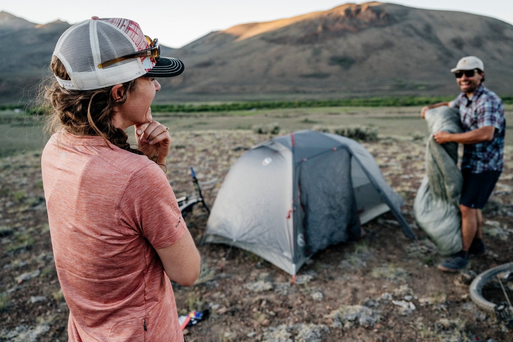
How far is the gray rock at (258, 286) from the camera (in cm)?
410.9
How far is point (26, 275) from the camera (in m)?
4.55
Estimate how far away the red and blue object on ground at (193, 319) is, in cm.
354.9
